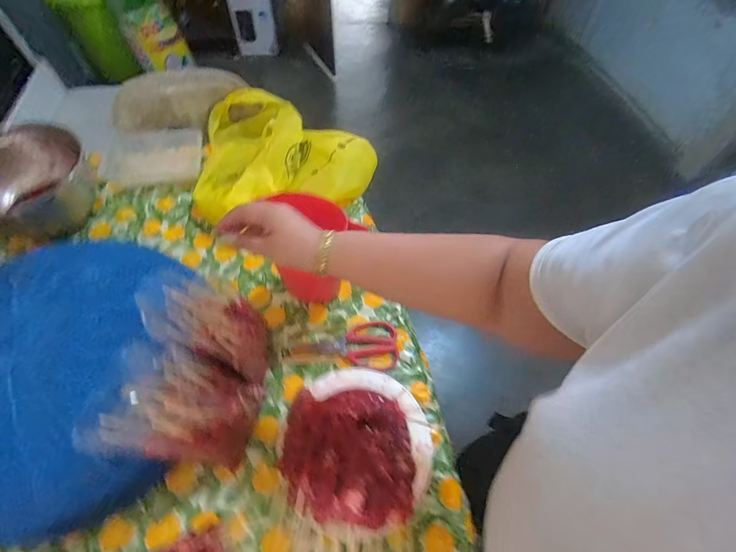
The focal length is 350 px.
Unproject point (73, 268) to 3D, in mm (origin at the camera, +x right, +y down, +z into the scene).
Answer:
(-547, -13, 649)

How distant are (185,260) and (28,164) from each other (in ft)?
1.38

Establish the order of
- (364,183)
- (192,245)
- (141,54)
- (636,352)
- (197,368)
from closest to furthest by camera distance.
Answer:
(636,352) → (197,368) → (192,245) → (364,183) → (141,54)

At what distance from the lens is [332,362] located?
26.28 inches

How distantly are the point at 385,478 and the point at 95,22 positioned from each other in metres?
2.46

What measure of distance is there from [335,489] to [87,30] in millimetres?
2473

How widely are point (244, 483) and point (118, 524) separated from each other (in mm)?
187

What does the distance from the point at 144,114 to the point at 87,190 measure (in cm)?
37.3

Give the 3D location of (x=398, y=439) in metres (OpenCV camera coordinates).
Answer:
(0.051, 0.274, 0.585)

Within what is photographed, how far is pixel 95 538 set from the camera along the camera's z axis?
0.52m

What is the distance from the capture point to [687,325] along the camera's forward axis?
0.19m

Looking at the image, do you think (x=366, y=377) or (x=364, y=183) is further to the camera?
(x=364, y=183)

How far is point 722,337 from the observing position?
0.17m

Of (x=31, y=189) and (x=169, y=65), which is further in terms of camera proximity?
(x=169, y=65)

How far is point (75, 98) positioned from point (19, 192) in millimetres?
1373

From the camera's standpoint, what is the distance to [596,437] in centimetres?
21.0

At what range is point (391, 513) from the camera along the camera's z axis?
0.52m

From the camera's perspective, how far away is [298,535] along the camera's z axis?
53.3cm

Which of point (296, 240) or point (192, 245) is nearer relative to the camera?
point (296, 240)

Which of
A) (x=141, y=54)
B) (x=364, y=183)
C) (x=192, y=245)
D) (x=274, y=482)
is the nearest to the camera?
(x=274, y=482)

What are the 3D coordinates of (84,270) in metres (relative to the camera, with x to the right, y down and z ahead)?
(-0.528, -0.011, 0.650)

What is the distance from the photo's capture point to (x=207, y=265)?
776 millimetres

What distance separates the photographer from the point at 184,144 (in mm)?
978
